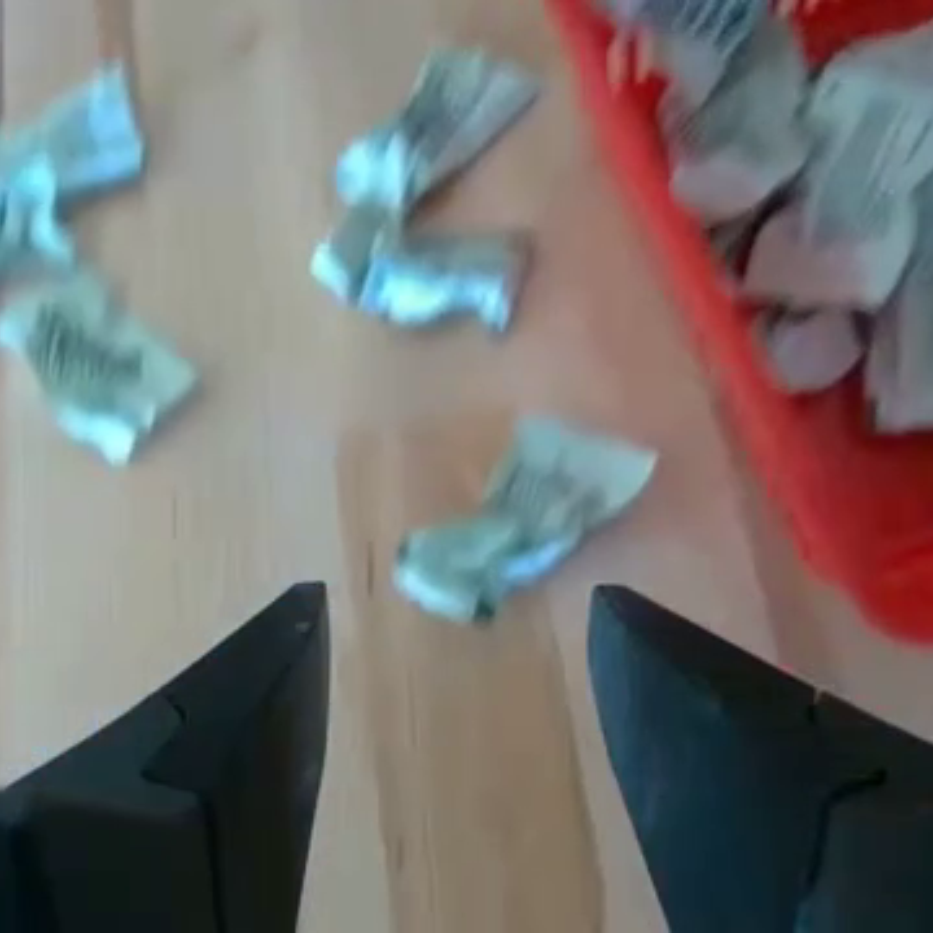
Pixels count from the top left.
Which direction and how far sideways to align the fingertips with the whitish packet at <571, 478>?
A: left by 3.0 centimeters B: right by 3.0 centimeters
B
Give the depth of the whitish packet at <571, 478> relative to the camera.
A: 18.2 centimeters B: 10.8 centimeters C: 30.7 centimeters
A
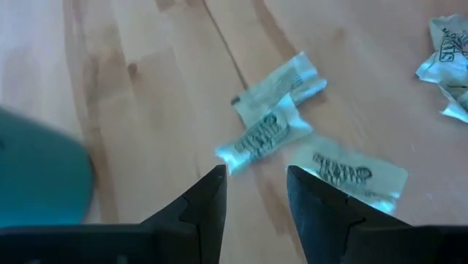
Which direction and how far sideways to align the fingertips with the crinkled packet at <295, 79>?
A: right by 3.0 centimeters B: left by 3.0 centimeters
A
Give the depth of the crinkled packet at <295, 79> relative to the camera.
A: 25.8 centimeters B: 41.6 centimeters C: 10.0 centimeters D: 16.0 centimeters
D
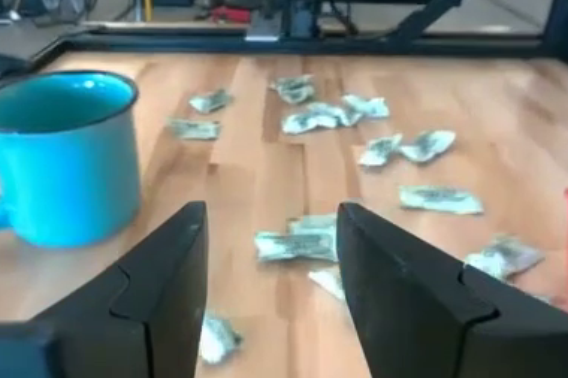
Which direction and how far sideways to align the fingertips with the cup?
A: left by 11.8 centimeters B: right by 11.8 centimeters
A
Give the depth of the cup relative to the camera.
A: 137.2 centimeters B: 29.4 centimeters C: 63.6 centimeters
B
